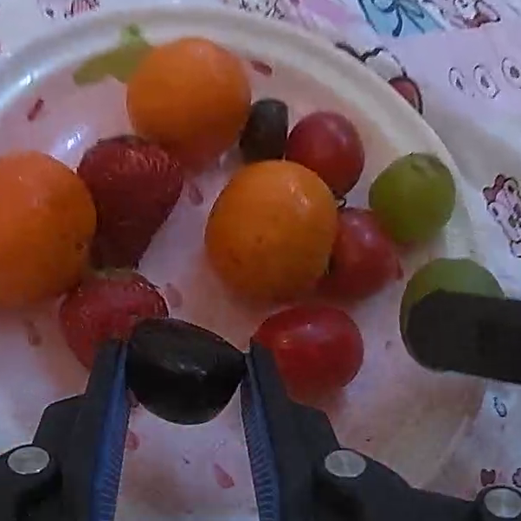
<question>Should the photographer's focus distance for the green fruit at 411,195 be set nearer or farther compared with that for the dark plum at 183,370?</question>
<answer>farther</answer>
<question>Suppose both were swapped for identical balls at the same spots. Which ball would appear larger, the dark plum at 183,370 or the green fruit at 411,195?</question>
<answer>the dark plum</answer>
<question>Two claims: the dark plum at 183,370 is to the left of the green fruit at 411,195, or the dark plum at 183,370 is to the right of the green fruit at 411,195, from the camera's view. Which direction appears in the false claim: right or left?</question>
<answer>right</answer>
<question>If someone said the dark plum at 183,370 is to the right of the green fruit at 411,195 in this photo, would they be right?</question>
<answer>no</answer>
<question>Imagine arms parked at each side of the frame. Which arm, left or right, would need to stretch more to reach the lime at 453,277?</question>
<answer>left</answer>
